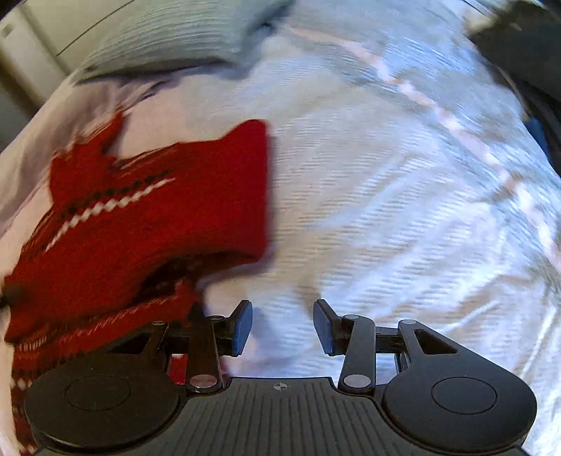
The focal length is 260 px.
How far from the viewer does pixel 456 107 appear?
253 mm

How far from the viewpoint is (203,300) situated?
20.6cm

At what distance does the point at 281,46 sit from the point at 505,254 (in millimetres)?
459

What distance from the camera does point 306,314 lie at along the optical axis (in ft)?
0.624

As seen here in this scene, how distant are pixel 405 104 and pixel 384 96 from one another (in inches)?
1.18

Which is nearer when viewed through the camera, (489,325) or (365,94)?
(489,325)

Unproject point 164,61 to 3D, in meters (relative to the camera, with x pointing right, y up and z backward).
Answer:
(-0.199, 0.306, -0.332)

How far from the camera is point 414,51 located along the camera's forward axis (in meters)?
0.303

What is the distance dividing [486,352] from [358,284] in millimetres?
121

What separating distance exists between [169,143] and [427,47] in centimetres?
45.4

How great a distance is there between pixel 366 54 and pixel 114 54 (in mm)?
456

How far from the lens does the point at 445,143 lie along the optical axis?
23.1cm

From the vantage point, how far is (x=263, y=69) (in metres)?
0.345

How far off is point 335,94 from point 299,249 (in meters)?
0.223

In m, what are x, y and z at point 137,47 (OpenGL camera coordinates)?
(-0.258, 0.347, -0.315)

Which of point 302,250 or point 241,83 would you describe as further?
point 241,83

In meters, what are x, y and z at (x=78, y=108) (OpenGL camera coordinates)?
(-0.421, 0.277, -0.363)

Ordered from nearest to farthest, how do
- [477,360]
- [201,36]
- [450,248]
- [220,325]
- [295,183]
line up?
[477,360], [220,325], [450,248], [295,183], [201,36]

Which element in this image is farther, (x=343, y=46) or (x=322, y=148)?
(x=343, y=46)

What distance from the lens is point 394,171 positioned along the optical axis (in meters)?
0.222

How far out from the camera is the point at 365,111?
27.0 centimetres

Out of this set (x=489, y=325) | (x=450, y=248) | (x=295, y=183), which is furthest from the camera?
(x=295, y=183)

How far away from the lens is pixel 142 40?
0.309 metres
